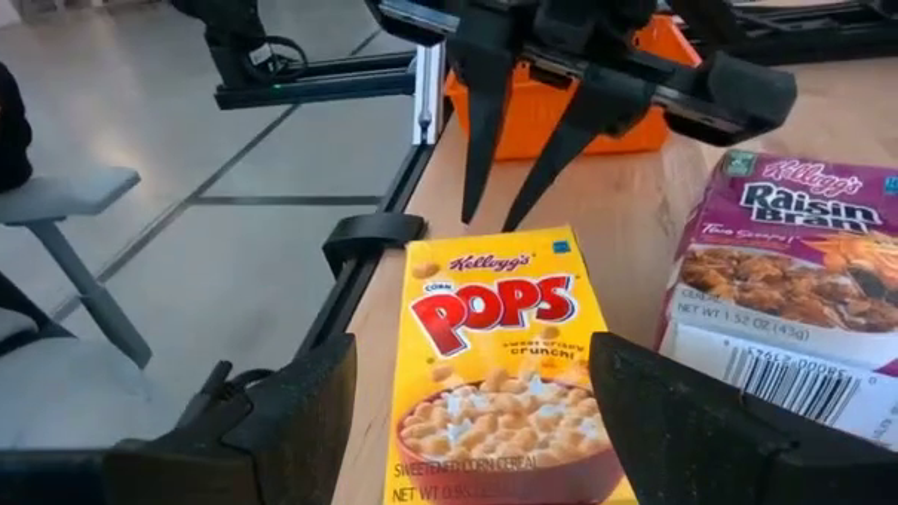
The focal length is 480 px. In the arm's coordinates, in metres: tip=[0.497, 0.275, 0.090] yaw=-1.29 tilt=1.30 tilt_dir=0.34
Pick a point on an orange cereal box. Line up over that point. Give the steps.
Orange cereal box: at (503, 467)
Where the gripper would land: (491, 447)
Gap right in the image ≈ 0.002 m
Gap up in the image ≈ -0.006 m
Image right, in the arm's axes = (cos(yaw), sin(yaw)) = (cos(-1.29), sin(-1.29)) = (0.277, -0.961)
Image up, in the arm's axes = (-sin(yaw), cos(yaw)) = (0.961, 0.277)
Move = gap right × image right + gap up × image up = 0.002 × (0.277, -0.961) + (-0.006) × (0.961, 0.277) = (-0.005, -0.004) m
Target = tip + move = (0.497, 0.275) + (-0.005, -0.004) = (0.492, 0.271) m
Length of the move = √((-0.005)² + (-0.004)²) = 0.006 m
Lined up already (within 0.02 m)? 0.006 < 0.02, so yes
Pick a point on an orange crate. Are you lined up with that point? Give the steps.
Orange crate: at (539, 101)
Where the gripper would land: (491, 447)
Gap right in the image ≈ 0.057 m
Gap up in the image ≈ 0.230 m
Image right, in the arm's axes = (cos(yaw), sin(yaw)) = (cos(-1.29), sin(-1.29)) = (0.277, -0.961)
Image up, in the arm's axes = (-sin(yaw), cos(yaw)) = (0.961, 0.277)
Move = gap right × image right + gap up × image up = 0.057 × (0.277, -0.961) + 0.230 × (0.961, 0.277) = (0.237, 0.009) m
Target = tip + move = (0.497, 0.275) + (0.237, 0.009) = (0.734, 0.284) m
Length of the move = √(0.237² + 0.009²) = 0.237 m
Lined up (within 0.02 m)? 0.237 ≥ 0.02, so no
